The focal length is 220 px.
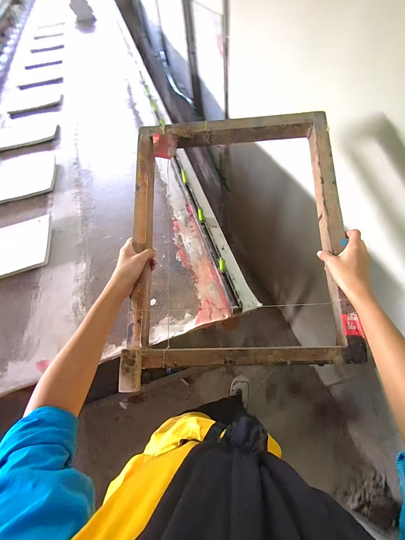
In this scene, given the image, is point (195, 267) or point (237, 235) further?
point (237, 235)

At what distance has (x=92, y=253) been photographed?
693 millimetres

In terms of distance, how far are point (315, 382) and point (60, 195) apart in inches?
57.06

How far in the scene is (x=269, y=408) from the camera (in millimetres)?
1103

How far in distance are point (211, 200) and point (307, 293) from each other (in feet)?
3.438

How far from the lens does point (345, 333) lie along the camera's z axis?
356mm

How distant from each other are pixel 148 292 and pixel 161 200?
455 millimetres

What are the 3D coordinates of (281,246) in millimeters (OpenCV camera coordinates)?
(446, -123, 1248)

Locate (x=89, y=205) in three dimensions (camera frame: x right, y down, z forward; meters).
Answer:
(-0.386, -0.215, 0.818)

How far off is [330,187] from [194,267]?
366 mm

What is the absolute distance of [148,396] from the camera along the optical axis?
1.215 meters

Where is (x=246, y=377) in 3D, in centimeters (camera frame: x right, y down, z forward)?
(24.0, 58.0, 115.0)

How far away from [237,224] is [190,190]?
87.0 cm

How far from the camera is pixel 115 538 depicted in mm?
160

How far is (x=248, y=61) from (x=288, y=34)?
0.194 metres

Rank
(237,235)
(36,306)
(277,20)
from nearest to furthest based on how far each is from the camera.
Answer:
(36,306) < (277,20) < (237,235)

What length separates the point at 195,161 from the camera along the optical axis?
1.869m

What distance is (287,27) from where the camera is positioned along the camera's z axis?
0.763 m

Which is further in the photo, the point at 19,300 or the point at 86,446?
the point at 86,446

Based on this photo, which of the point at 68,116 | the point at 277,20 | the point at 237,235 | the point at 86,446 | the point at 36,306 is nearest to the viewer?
the point at 36,306

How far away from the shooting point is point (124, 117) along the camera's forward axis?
130.0cm

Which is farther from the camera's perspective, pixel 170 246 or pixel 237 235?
pixel 237 235

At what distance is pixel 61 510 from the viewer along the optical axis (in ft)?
0.608
